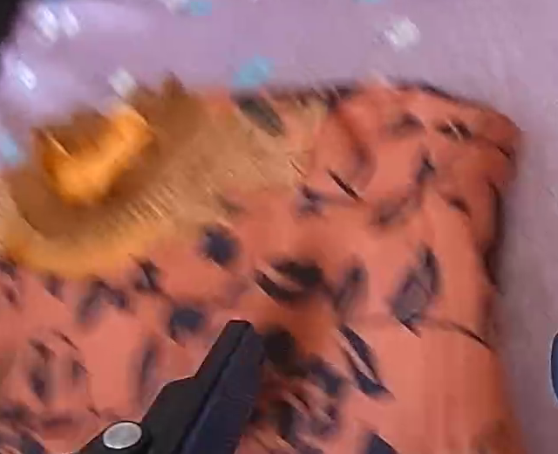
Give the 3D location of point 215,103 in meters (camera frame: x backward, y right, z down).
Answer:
(-0.287, -0.036, -0.066)

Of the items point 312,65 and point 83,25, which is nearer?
point 312,65

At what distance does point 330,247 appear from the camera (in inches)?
7.69

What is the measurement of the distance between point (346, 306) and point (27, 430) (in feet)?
0.505

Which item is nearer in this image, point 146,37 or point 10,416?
point 10,416

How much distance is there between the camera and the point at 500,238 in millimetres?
195

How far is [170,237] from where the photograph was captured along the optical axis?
0.250 meters

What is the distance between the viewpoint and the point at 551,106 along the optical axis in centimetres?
21.6

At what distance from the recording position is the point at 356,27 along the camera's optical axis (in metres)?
0.298

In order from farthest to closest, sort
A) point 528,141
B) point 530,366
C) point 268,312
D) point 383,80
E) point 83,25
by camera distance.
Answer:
point 83,25
point 383,80
point 528,141
point 268,312
point 530,366

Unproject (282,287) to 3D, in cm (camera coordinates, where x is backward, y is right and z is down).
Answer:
(-19.7, 0.1, 2.2)

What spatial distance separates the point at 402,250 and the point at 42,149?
254mm

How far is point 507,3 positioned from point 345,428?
24.0 centimetres

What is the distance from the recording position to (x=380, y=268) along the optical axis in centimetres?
17.9

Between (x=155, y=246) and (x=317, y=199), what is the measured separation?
8.4 cm

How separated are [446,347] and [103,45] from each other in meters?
0.363

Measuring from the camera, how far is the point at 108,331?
0.216 meters

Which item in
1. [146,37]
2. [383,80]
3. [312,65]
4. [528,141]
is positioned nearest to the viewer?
[528,141]

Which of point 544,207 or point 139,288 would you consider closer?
point 544,207

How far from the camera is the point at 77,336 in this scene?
0.728ft

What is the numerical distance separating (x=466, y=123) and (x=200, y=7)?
255 millimetres

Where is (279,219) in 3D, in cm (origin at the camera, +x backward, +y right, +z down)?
(-22.5, 0.0, -0.3)

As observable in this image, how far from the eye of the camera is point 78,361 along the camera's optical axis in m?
0.214
